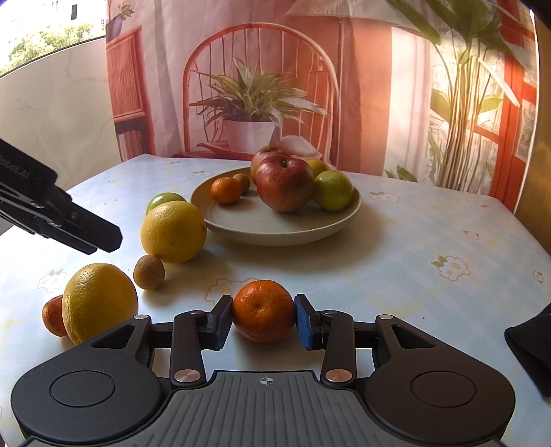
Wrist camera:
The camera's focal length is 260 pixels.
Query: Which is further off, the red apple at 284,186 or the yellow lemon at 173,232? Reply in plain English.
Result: Of the red apple at 284,186 and the yellow lemon at 173,232, the camera is farther from the red apple.
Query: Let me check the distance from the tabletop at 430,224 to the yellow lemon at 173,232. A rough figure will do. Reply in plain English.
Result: Going straight from the tabletop at 430,224 to the yellow lemon at 173,232 covers 0.29 m.
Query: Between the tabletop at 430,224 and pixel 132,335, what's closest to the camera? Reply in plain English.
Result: Comparing the tabletop at 430,224 and pixel 132,335, the smaller distance from the camera belongs to pixel 132,335.
